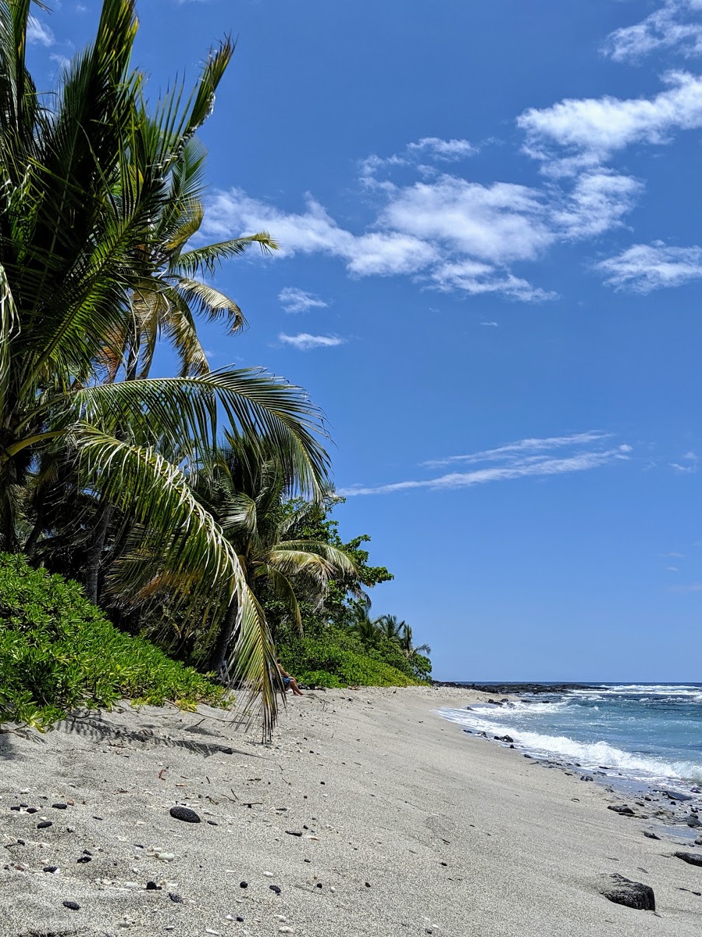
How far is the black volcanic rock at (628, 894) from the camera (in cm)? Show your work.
Edge pixels: (602, 885), (655, 906)
Actual span ≈ 40.1 cm
Apparent span = √((655 - 602)² + (906 - 885)²) = 57 px
Focal length ≈ 780 px
Distance = focal length · actual span / apparent span = 780 · 40.1 / 57 = 548.7 cm
